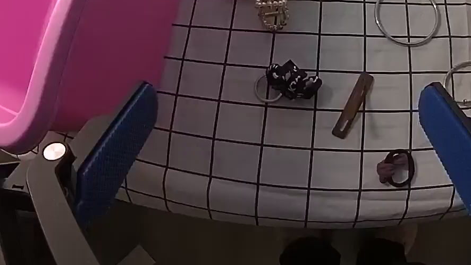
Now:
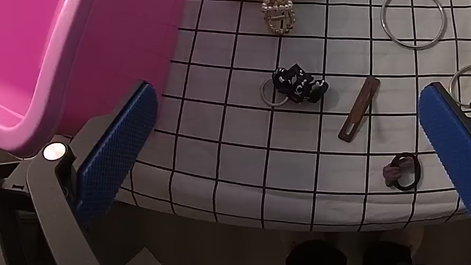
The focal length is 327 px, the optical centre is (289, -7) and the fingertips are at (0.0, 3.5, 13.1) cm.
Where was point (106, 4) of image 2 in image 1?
out of view
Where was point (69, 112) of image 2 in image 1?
[64, 109]
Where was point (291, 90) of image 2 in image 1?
[284, 87]
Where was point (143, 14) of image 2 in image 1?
[137, 9]
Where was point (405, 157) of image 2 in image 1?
[399, 154]
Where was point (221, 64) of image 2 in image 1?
[215, 60]
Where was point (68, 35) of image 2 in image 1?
[61, 31]
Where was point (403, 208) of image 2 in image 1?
[397, 205]
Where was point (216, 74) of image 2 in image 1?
[210, 70]
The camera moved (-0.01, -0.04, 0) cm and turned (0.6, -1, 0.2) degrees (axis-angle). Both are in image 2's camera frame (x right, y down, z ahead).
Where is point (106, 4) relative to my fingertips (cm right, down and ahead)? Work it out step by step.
Same point in image 1: out of view, so can't triangulate
Depth ≈ 20.3 cm
Right of the camera ≈ -12.8 cm
Down from the camera ≈ 0.8 cm
From the fingertips = (right, down, depth) - fingertips = (-12.8, 0.8, 20.3) - (0.0, 3.5, 13.1) = (-12.8, -2.7, 7.2) cm
Between the fingers? no
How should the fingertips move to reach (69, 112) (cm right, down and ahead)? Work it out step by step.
Same point in image 1: (64, 109)
Lens distortion: too large to triangulate
Depth ≈ 16.3 cm
Right of the camera ≈ -13.9 cm
Down from the camera ≈ 7.6 cm
From the fingertips = (right, down, depth) - fingertips = (-13.9, 7.6, 16.3) - (0.0, 3.5, 13.1) = (-13.9, 4.1, 3.2) cm
Between the fingers? no
